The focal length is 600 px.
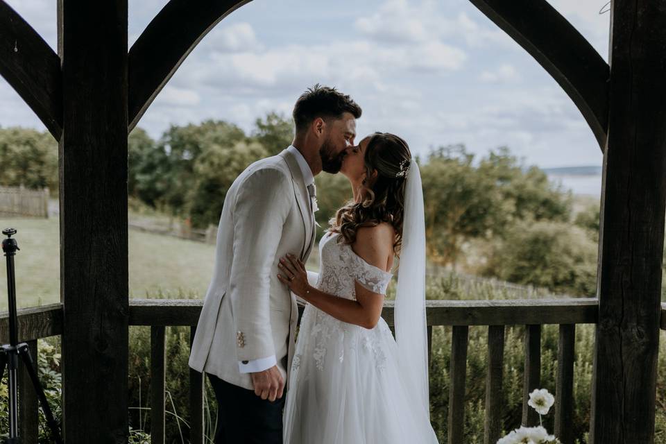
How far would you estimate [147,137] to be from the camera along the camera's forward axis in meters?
11.4

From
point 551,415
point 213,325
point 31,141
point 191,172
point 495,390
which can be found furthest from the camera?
point 191,172

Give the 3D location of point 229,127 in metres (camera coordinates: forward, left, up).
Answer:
(11.13, 1.90, 1.74)

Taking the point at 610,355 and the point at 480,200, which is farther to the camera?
the point at 480,200

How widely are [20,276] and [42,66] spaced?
28.4ft

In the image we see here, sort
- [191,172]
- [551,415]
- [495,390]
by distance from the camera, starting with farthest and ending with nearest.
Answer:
[191,172], [551,415], [495,390]

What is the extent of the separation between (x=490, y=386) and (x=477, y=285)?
83.4 inches

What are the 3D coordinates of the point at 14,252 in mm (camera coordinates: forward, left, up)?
(1925, 1012, -98)

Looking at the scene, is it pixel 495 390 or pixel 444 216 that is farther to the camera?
pixel 444 216

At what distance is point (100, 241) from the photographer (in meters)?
2.08

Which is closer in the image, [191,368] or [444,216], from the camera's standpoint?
[191,368]

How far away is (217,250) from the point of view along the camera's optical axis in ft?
6.24

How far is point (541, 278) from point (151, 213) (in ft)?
23.1

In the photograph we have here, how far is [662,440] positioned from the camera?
10.4 feet

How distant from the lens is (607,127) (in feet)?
7.52

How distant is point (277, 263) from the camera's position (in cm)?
189

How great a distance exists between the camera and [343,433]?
6.33ft

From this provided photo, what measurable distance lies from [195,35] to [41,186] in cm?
831

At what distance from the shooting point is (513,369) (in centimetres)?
329

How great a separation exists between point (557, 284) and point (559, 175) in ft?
7.55

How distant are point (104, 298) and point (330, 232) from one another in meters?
0.82

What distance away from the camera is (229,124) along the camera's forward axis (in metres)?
11.2

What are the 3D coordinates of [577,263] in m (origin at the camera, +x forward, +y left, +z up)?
(9.30, -3.76, -0.65)
